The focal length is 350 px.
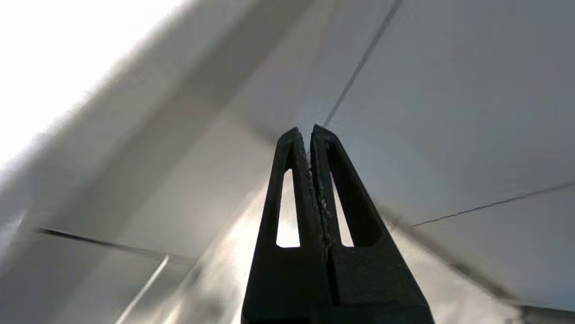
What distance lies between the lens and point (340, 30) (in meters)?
0.45

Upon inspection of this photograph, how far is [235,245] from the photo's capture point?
2.965 feet

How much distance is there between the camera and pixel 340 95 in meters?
0.59

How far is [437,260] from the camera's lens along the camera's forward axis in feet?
3.21

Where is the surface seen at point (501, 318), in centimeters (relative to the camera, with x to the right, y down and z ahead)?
(56.2, 41.4, 93.8)

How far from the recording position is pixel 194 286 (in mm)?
883

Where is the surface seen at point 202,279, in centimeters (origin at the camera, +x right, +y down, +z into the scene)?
(-21.6, 29.5, 88.5)

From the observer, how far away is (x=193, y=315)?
2.845ft

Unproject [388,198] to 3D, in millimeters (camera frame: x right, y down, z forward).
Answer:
(238, 88, 850)

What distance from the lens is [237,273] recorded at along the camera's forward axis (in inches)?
35.13

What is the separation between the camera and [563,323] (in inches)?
30.88

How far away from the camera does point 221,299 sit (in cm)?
87.5
